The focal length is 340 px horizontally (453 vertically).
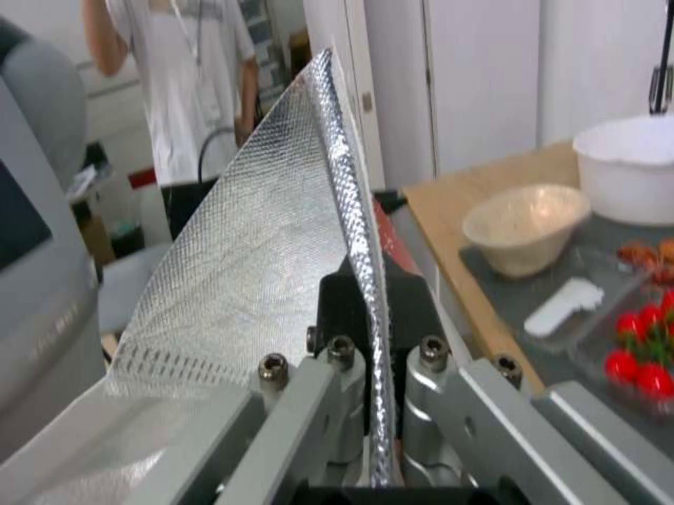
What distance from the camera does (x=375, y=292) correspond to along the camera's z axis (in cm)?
10.9

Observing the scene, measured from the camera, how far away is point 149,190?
3155 mm

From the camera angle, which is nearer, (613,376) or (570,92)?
(613,376)

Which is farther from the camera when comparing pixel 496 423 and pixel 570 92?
pixel 570 92

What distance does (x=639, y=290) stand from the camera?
429 mm

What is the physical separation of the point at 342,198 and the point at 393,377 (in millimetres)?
54

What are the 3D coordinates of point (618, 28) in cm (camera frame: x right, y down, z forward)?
(76.7, -46.4, 91.7)

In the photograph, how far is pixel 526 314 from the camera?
471 mm

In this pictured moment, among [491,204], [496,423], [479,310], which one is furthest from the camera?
[491,204]

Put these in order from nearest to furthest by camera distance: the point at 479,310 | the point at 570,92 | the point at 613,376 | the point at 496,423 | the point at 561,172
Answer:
the point at 496,423 → the point at 613,376 → the point at 479,310 → the point at 561,172 → the point at 570,92

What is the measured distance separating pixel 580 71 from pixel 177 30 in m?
1.306

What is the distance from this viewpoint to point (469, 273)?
58.1 cm

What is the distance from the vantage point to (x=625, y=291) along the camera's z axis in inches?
17.07

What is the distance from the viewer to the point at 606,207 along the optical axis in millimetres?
589

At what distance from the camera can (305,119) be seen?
6.15 inches

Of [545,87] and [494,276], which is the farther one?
[545,87]

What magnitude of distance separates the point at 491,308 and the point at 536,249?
89 millimetres

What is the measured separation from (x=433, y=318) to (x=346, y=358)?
0.033 meters

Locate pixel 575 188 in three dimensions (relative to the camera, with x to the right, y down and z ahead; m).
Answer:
(0.509, -0.106, 0.722)

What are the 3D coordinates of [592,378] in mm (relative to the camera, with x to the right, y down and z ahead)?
(285, 104, 376)

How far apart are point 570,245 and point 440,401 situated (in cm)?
57.4

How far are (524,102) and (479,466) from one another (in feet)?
4.634

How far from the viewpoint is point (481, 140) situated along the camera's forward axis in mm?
1300
